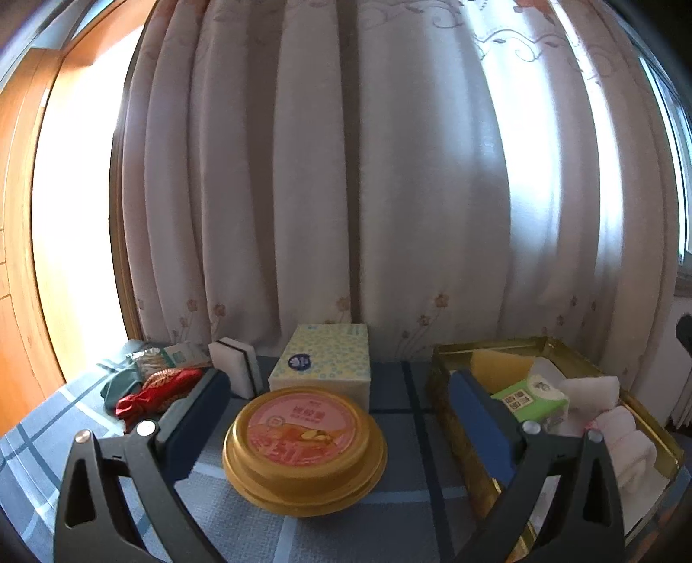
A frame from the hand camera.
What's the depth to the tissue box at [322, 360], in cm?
It's about 25.6cm away.
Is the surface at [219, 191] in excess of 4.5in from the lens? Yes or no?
yes
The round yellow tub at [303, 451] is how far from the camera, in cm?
The depth is 14.6cm.
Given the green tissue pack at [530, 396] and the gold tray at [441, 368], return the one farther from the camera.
The gold tray is further away.
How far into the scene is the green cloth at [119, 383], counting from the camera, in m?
Roughly 0.218m from the viewpoint.
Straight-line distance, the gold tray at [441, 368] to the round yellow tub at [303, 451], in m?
The distance is about 0.164m.
